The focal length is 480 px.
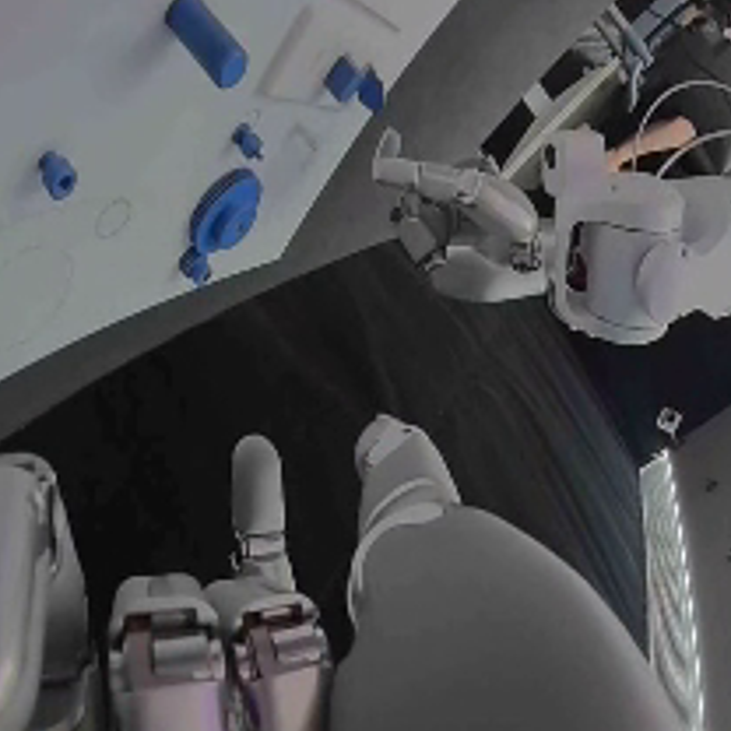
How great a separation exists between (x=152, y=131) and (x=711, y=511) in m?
3.77

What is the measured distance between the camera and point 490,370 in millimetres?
2067

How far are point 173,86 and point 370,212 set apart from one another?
0.48 meters

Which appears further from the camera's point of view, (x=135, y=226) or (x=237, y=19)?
(x=135, y=226)

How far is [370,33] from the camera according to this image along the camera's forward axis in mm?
318

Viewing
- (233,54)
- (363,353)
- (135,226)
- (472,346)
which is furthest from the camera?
(472,346)

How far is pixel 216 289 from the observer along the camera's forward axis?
449 millimetres

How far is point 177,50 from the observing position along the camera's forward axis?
19.3cm

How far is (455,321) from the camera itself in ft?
6.51

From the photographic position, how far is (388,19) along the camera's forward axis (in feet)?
1.04

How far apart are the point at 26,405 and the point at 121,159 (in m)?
0.17

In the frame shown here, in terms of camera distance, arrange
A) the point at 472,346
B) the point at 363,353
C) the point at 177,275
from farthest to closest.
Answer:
1. the point at 472,346
2. the point at 363,353
3. the point at 177,275

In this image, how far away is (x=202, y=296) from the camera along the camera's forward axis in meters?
0.43

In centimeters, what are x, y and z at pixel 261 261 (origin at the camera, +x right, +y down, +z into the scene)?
(-10.3, -8.6, 47.9)

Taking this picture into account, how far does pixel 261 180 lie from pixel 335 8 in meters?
0.13

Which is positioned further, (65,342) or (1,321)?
(65,342)

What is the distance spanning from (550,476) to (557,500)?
0.10 meters

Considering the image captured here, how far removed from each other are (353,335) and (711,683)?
8.325ft

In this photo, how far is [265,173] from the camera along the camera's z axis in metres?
0.36

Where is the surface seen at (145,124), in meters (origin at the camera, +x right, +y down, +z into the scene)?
(-0.103, -0.097, 0.212)

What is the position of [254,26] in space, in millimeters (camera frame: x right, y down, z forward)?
(-56, -144, 231)

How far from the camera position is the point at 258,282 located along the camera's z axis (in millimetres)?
521

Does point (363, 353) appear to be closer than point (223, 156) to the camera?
No
